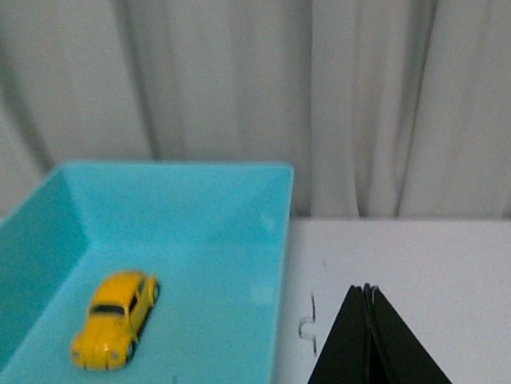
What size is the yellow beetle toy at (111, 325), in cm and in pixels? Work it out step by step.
True size: about 8.9 cm
Opposite edges: (93, 369), (135, 271)
Apparent size = sqrt((135 - 93)^2 + (369 - 271)^2) = 107 px
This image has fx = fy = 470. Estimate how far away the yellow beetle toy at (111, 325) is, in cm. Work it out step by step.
Depth = focal length * true size / apparent size = 470 * 8.9 / 107 = 39.1 cm
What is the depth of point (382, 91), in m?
0.484
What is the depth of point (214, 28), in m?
0.446
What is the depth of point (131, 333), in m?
0.399
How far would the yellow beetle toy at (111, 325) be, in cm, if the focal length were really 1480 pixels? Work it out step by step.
Depth = focal length * true size / apparent size = 1480 * 8.9 / 107 = 123.1 cm
